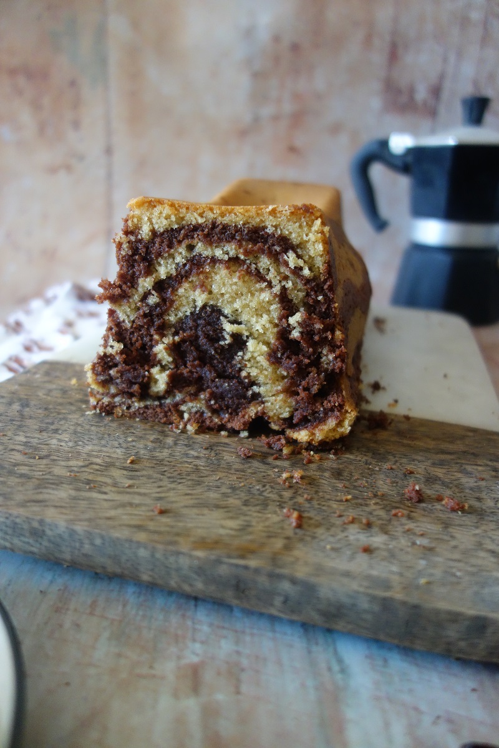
Any idea how far the moka pot black handle at pixel column 365, row 181 is from the spot at pixel column 120, row 18 in inches? No need to be exact. Answer in JSON. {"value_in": 10}
Camera distance of the moka pot black handle at pixel column 365, row 181 in inches? No need to be exact. Answer in JSON. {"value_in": 27}
Relative to the spot at pixel column 473, row 445, how far back does the spot at pixel column 213, row 35 sit in inches? No need to be exact. Answer in JSON. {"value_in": 10}
The spot at pixel column 120, row 18 is how far from the camera in inches? No need to be exact. Answer in JSON. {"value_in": 29}
Has the spot at pixel column 445, row 19 got more than 40 inches of space between it and the camera? Answer in JSON. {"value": false}
